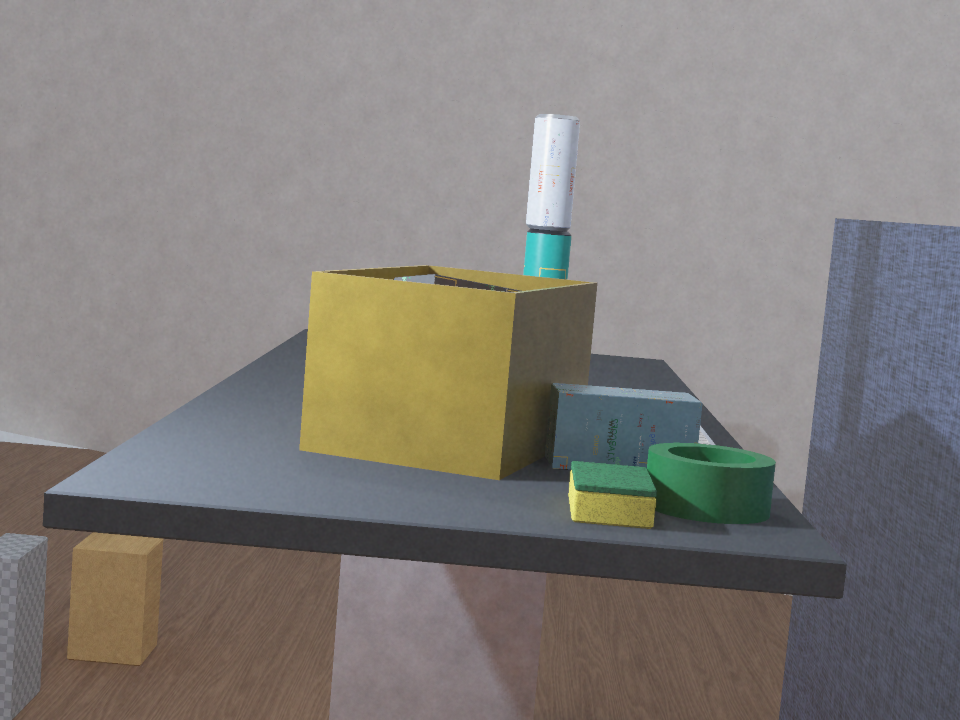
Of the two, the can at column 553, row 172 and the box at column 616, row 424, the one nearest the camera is the box.
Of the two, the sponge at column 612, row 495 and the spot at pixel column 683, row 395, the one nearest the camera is the sponge at column 612, row 495.
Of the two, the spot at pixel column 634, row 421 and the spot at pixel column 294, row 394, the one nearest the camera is the spot at pixel column 634, row 421.
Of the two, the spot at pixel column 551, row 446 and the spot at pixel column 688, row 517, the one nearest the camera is the spot at pixel column 688, row 517.
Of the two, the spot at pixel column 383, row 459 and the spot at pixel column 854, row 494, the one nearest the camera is the spot at pixel column 383, row 459.
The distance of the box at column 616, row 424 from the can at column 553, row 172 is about 0.41 m.
